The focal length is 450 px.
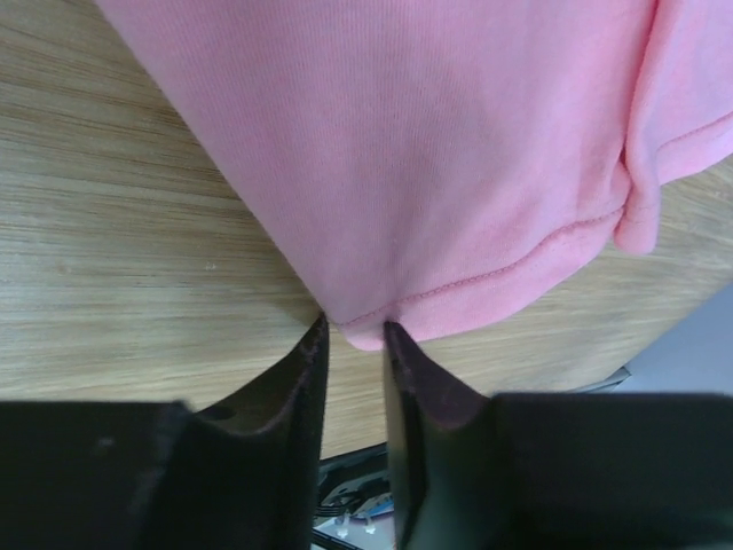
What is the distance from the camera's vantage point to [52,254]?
86 mm

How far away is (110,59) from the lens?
67 millimetres

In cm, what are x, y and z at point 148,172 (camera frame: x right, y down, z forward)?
(-4.1, -1.9, 8.3)

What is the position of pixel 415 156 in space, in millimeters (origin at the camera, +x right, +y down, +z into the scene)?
(11, -28, 104)

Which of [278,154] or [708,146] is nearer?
[278,154]

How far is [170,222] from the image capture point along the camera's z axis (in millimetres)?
93

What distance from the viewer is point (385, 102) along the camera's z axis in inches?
3.54

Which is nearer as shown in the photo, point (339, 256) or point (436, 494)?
point (436, 494)

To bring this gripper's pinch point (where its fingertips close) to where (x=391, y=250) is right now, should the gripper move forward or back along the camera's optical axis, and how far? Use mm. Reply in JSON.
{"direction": "back", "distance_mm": 25}

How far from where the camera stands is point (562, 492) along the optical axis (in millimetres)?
31

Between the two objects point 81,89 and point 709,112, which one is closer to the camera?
point 81,89

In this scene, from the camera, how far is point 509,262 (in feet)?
0.492

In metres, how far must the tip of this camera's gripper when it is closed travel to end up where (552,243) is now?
0.072

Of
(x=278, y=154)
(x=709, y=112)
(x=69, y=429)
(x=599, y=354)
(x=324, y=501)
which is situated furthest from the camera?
(x=599, y=354)

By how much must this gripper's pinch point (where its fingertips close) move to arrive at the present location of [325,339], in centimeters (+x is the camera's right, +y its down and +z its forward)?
(-0.9, 0.1, -1.2)

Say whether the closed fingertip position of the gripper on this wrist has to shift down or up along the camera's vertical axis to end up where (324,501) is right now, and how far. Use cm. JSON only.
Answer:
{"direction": "down", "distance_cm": 12.1}

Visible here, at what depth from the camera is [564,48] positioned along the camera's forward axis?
0.333 ft

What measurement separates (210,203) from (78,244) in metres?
0.026

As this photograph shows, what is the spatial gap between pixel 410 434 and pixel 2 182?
8.2 cm

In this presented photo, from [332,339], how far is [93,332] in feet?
0.237

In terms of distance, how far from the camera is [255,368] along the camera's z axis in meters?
0.147

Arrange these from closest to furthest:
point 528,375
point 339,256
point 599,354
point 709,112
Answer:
point 339,256
point 709,112
point 528,375
point 599,354

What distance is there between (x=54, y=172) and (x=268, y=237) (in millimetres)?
45

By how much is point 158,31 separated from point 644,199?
5.62 inches

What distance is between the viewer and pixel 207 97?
0.075 metres

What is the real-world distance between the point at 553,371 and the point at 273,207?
0.960ft

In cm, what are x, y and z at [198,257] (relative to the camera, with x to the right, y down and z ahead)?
(-3.9, -0.5, 10.3)
